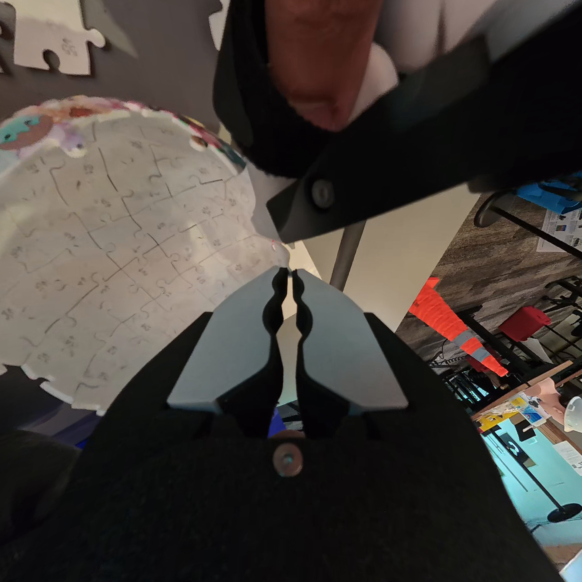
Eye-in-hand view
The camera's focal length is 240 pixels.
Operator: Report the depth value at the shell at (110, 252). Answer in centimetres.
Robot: 15 cm.
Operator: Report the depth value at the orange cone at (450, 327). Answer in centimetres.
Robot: 151 cm.
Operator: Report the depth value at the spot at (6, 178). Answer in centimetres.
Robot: 6 cm.
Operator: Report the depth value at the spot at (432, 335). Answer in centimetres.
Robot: 261 cm.
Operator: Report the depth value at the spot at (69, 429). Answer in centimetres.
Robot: 28 cm.
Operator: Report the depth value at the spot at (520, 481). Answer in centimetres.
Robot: 395 cm.
